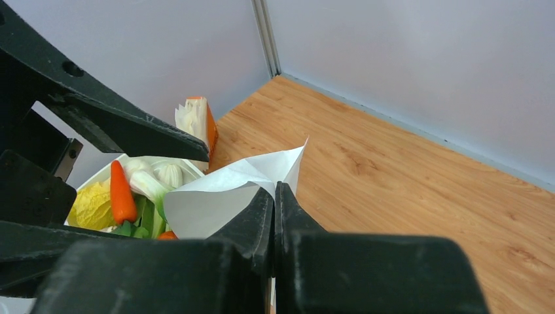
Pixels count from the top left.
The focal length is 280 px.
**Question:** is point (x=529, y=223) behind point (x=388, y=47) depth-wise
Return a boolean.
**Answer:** False

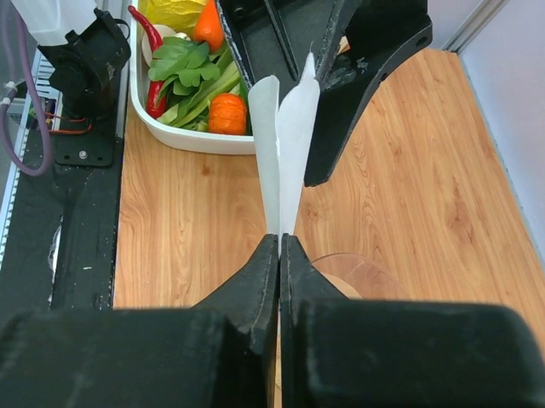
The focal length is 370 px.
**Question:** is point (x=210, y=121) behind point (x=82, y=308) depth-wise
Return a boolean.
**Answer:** True

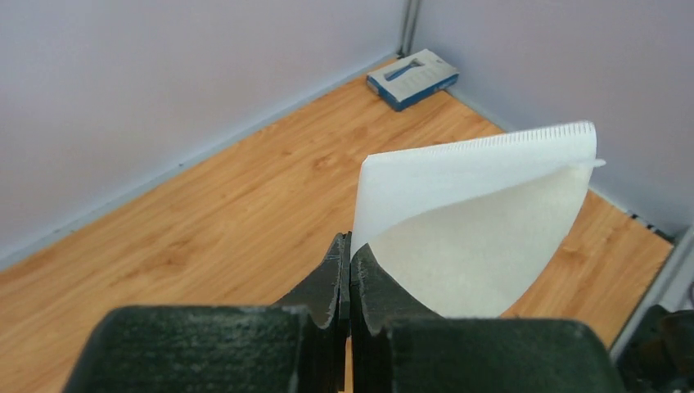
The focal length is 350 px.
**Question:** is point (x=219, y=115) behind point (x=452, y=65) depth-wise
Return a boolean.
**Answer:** False

